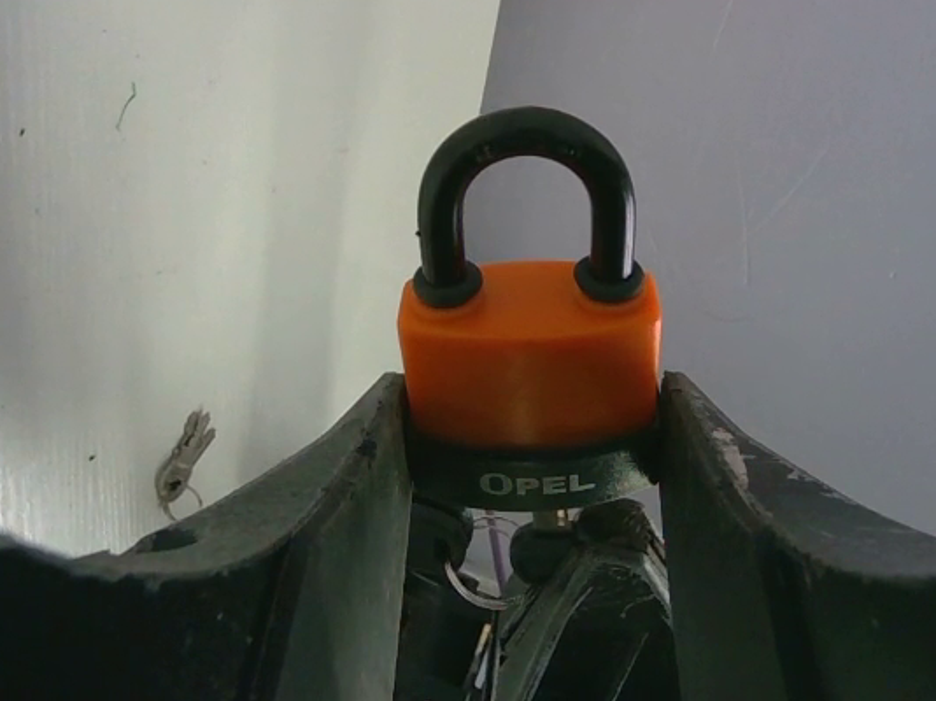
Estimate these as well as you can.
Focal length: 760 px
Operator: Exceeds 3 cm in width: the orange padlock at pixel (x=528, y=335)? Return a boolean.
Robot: true
